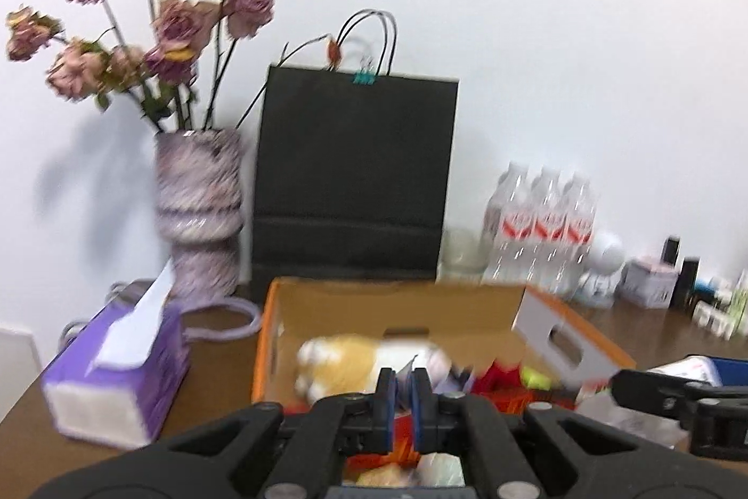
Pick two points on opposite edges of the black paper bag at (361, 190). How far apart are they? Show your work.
Real size ≈ 24.7 cm
Endpoints: (254, 182), (445, 198)
Size in pixels = √((445 - 254)² + (198 - 182)²) = 192 px
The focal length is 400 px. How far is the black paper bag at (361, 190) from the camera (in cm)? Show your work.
Depth = focal length × real size / size in pixels = 400 × 24.7 / 192 = 51.5 cm
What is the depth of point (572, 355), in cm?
41.3
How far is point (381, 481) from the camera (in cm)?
25.8
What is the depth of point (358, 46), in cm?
52.4
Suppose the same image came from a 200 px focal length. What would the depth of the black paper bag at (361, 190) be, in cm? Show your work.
Depth = focal length × real size / size in pixels = 200 × 24.7 / 192 = 25.7 cm
